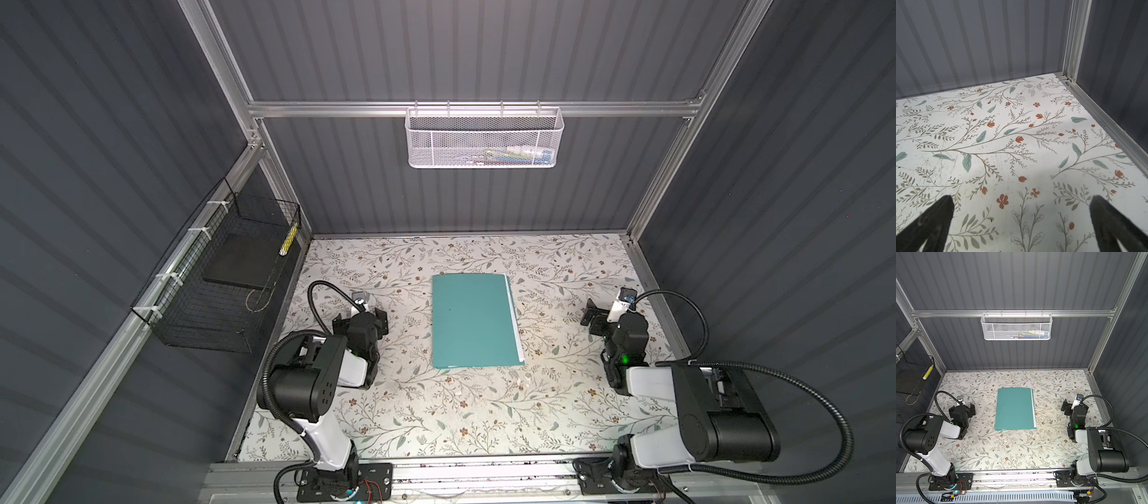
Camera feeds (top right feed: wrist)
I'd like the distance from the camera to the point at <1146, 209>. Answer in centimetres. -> About 17.9 cm.
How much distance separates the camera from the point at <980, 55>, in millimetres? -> About 409 mm.
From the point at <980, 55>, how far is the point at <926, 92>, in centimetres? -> About 20.4 cm.
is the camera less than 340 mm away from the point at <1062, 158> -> Yes.
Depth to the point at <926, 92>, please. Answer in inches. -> About 17.3 in.
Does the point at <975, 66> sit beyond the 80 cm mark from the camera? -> No.
